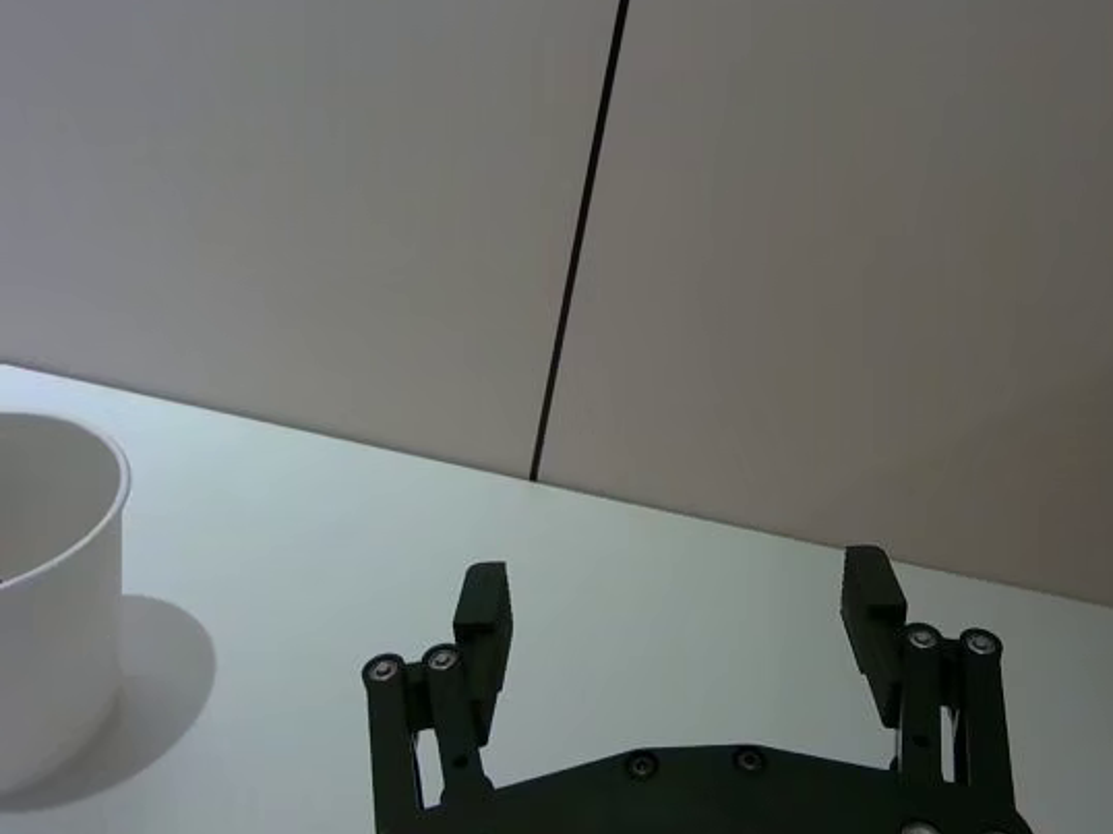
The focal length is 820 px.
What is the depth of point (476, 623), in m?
0.158
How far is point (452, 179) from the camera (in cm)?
39.3
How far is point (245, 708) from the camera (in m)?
0.331
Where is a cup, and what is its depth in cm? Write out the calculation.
Position in the image: (63, 472)
Edge pixels: (65, 421), (65, 760)
Size in the image = 760 − 421 = 339 px
Actual size ≈ 12.0 cm
Depth = focal length × actual size ÷ size in the image = 820 × 12.0 ÷ 339 = 29.0 cm
